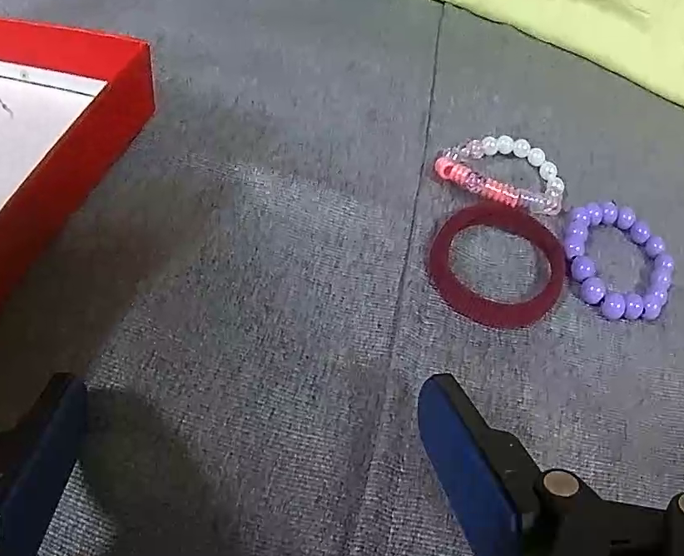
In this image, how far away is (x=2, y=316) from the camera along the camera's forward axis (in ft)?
0.389

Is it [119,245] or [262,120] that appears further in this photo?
[262,120]

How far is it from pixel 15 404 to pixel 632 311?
0.639 ft

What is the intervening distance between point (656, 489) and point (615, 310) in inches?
2.48

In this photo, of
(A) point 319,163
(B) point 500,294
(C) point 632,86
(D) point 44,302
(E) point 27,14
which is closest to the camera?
(D) point 44,302

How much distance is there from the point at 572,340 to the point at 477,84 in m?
0.142

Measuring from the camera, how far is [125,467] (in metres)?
0.107

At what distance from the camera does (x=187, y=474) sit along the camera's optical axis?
0.361 feet

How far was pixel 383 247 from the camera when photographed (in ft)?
0.545

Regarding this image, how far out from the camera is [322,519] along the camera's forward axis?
0.111 meters

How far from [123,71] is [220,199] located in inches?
2.07

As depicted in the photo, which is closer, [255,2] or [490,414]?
[490,414]

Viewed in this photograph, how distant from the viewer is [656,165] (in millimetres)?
235

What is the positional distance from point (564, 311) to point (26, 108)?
211 millimetres

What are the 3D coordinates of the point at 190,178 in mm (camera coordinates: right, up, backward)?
(-51, 34, -166)

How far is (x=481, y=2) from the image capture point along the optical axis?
0.298 m

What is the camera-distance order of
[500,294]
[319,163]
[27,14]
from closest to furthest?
[500,294] → [319,163] → [27,14]

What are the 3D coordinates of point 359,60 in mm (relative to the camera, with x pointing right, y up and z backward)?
(11, 104, -231)

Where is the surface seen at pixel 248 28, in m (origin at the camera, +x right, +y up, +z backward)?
(-0.044, 0.126, -0.233)

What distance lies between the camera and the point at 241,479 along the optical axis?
11.2 centimetres

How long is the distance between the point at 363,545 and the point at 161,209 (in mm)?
115

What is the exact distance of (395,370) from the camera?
0.457ft
